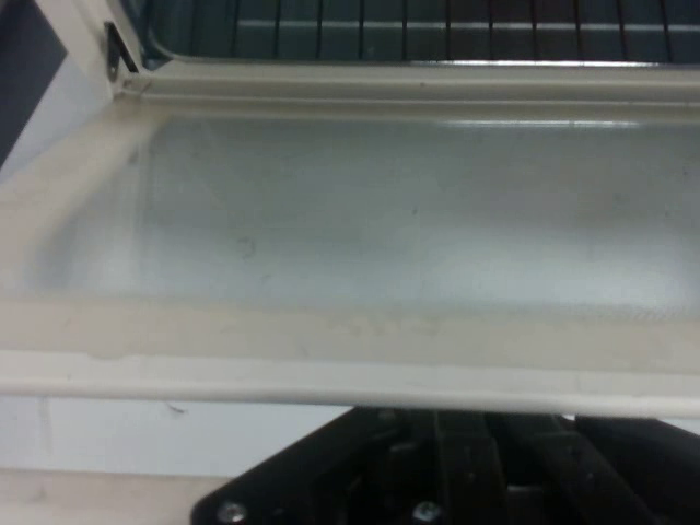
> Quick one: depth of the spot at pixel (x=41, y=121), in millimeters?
409mm
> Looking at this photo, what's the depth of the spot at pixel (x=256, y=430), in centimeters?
33cm
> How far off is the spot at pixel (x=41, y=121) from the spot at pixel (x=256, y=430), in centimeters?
23cm
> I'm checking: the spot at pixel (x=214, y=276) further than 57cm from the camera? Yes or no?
no
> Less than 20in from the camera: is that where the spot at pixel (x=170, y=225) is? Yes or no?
yes
